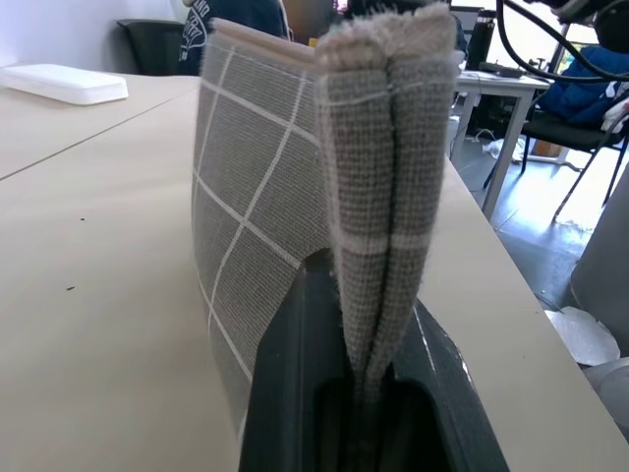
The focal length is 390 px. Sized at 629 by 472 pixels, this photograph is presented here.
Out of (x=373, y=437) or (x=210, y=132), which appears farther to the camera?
(x=210, y=132)

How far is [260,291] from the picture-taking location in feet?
0.378

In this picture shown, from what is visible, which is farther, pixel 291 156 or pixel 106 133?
pixel 106 133

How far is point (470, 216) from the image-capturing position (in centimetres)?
33.5

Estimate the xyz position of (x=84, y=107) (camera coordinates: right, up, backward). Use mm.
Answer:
(-316, 180, -528)

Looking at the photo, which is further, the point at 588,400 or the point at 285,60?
the point at 588,400

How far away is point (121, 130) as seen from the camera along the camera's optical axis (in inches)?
17.83

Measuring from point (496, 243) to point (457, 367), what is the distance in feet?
0.876

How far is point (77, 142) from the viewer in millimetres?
406

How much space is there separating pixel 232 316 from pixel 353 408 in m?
0.075

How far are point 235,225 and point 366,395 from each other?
0.262 ft

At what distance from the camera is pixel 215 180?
14.2 centimetres

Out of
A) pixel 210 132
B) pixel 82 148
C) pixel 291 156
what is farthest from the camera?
pixel 82 148

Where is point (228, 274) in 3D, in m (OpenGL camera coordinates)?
(-0.029, -0.012, -0.130)

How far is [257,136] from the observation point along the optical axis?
119 mm

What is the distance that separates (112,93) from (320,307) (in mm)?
605

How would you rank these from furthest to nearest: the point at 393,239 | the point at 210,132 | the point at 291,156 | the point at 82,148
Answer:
1. the point at 82,148
2. the point at 210,132
3. the point at 291,156
4. the point at 393,239

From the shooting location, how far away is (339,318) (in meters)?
0.064

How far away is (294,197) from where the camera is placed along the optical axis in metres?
0.104

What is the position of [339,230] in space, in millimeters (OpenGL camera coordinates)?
(4, 1, -61)

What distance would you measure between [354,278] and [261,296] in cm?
6.0

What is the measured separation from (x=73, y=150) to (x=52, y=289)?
23.2cm

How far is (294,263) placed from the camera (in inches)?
4.08
